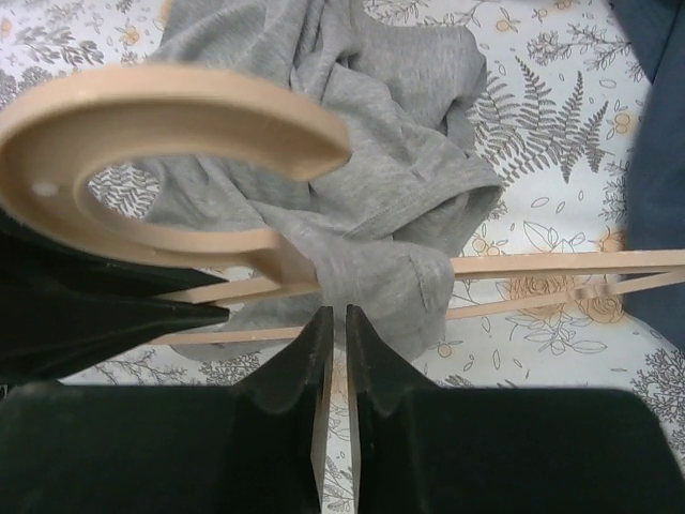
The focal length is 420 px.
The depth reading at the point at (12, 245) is 124 millimetres.
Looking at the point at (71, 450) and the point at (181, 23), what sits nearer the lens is the point at (71, 450).
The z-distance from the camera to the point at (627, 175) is 273 millimetres.
